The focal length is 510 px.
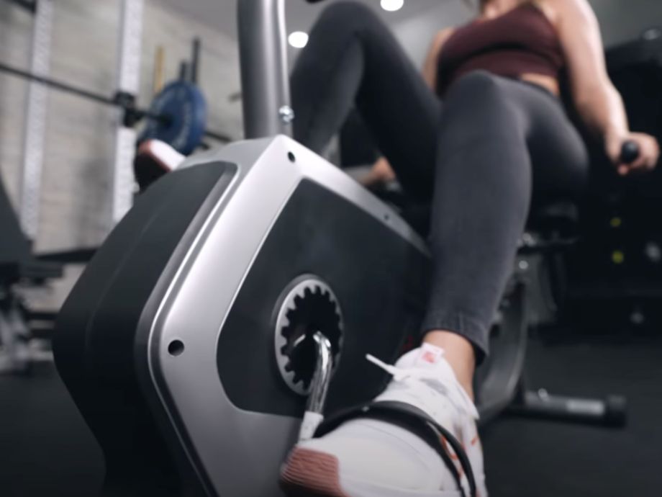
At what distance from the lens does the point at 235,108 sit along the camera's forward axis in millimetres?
4023

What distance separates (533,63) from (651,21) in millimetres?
2619

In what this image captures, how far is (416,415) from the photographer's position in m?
0.43

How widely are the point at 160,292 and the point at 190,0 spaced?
3683mm

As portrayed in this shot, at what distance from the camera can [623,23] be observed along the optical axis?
311cm

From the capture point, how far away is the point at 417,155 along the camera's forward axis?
86cm

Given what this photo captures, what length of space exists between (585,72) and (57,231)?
9.30 feet

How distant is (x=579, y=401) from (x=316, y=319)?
772 millimetres

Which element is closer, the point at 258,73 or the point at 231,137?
the point at 258,73

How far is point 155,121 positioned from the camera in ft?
9.51

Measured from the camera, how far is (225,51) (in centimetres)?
400

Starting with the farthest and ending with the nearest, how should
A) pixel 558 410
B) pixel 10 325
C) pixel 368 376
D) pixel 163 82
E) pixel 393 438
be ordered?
pixel 163 82
pixel 10 325
pixel 558 410
pixel 368 376
pixel 393 438

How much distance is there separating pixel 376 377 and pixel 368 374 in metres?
0.02

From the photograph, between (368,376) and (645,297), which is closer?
(368,376)

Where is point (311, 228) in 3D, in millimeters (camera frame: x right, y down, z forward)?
(-21, -21, 530)

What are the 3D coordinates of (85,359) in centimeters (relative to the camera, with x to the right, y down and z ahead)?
(-20, 9, 43)

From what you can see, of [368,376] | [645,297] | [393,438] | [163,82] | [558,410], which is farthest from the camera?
[163,82]

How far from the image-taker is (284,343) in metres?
0.48

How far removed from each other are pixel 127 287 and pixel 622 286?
2.83 m

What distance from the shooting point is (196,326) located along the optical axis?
41 centimetres

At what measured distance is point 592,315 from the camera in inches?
112

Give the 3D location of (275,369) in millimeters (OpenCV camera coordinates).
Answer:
(-52, 113, 477)

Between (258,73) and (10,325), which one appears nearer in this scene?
(258,73)
